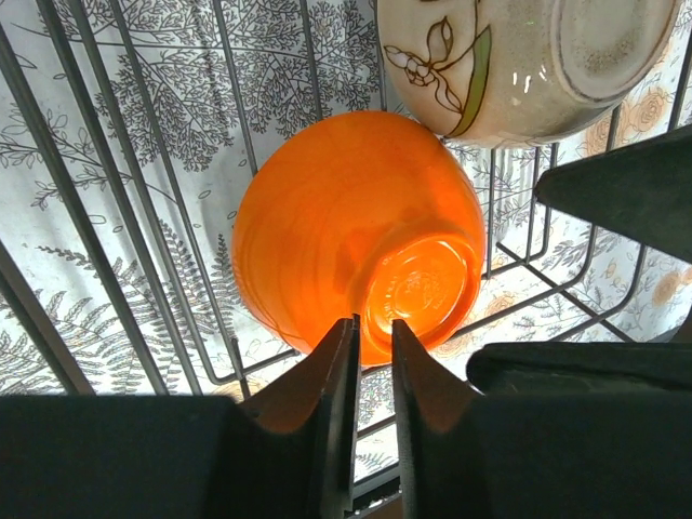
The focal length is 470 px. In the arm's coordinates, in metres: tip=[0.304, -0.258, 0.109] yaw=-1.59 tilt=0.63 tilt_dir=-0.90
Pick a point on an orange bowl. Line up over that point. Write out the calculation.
Orange bowl: at (359, 231)
Spot straight below the gripper: (347, 296)
Offset right in the image ≈ 0.008 m
Offset up in the image ≈ 0.021 m
Image right, in the arm's axes = (cos(yaw), sin(yaw)) = (cos(-1.59), sin(-1.59)) = (-0.019, -1.000)
Image up, in the arm's axes = (-sin(yaw), cos(yaw)) = (1.000, -0.019)
Move = offset right · image right + offset up · image up = 0.008 · (-0.019, -1.000) + 0.021 · (1.000, -0.019) = (0.021, -0.008) m
Target = tip + move = (0.304, -0.258) + (0.021, -0.008) = (0.325, -0.266) m
Length of the move = √(0.021² + (-0.008)²) = 0.022 m
Lined up before the move (within 0.02 m)? 0.022 ≥ 0.02, so no
